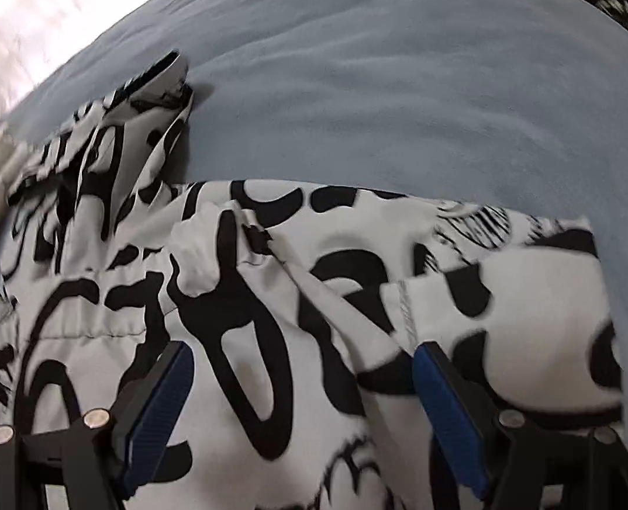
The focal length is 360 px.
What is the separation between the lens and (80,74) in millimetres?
594

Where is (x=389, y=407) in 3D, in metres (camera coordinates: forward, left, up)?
(0.120, -0.028, -0.055)

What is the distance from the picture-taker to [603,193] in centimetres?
13.8

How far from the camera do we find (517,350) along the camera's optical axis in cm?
11.2

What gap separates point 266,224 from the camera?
0.193 m

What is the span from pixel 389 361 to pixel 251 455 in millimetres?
65

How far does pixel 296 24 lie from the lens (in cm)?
33.3

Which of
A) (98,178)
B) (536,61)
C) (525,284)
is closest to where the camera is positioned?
(525,284)

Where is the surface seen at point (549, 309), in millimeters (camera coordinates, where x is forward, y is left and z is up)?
(115, -90, -21)

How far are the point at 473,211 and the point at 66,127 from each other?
1.397 feet

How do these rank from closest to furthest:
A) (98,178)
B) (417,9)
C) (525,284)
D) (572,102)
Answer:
(525,284)
(572,102)
(98,178)
(417,9)

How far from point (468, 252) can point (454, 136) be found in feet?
0.261

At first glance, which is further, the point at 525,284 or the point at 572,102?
the point at 572,102

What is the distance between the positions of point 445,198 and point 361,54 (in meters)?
0.172

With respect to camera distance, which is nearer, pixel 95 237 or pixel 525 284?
pixel 525 284

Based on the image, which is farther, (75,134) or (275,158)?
(75,134)

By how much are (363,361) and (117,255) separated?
0.595 ft

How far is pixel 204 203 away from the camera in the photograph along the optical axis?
0.212 metres

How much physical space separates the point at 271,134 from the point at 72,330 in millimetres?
190

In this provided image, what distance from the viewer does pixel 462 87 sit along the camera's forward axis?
0.206 meters

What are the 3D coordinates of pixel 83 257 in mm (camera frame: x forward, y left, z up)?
(228, 172, -3)

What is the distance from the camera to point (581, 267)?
118 millimetres

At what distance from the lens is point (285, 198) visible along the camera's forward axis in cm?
19.8
